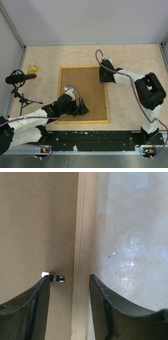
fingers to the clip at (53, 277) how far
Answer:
0.7 inches.
